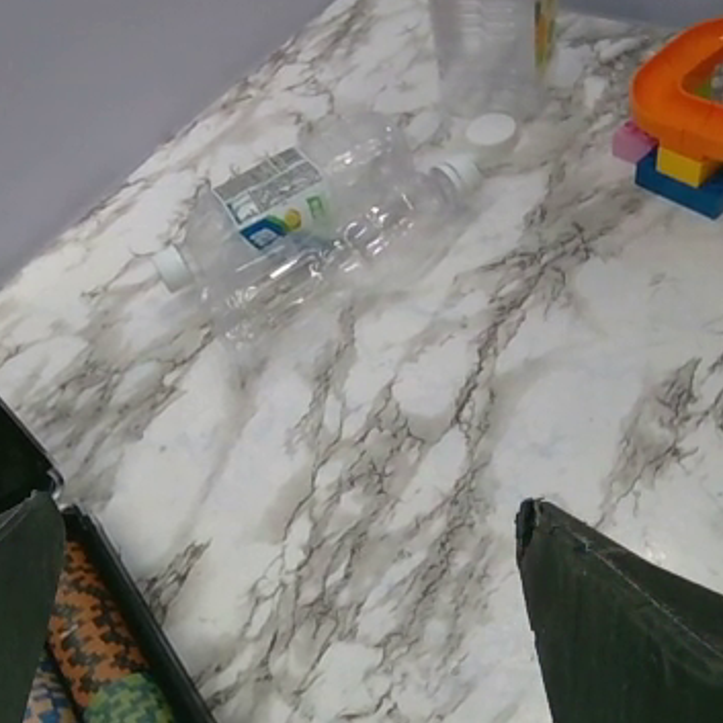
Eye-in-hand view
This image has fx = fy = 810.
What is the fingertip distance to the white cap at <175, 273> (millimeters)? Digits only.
442
